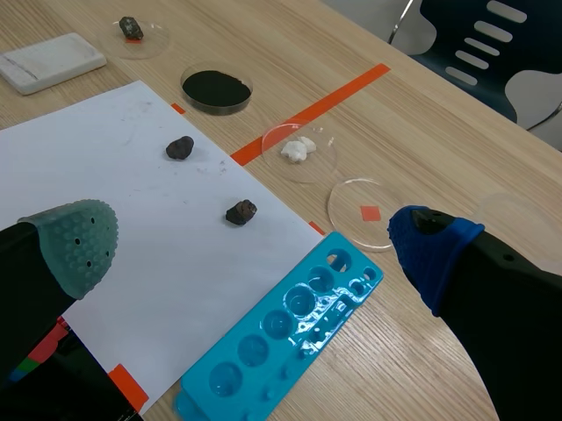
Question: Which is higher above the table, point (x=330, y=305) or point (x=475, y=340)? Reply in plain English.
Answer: It's point (x=475, y=340).

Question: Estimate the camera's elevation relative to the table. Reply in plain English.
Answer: The camera is at 293 mm.

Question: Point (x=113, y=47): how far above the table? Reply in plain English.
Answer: It's 0 mm up.

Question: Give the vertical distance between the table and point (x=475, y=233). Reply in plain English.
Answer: It's 229 mm up.

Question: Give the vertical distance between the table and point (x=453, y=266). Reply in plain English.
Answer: Its height is 222 mm.

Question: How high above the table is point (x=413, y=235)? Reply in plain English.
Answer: It's 213 mm up.

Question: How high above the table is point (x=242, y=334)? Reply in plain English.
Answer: Its height is 73 mm.

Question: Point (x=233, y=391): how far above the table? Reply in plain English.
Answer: It's 73 mm up.

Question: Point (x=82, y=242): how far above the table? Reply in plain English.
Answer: Its height is 199 mm.

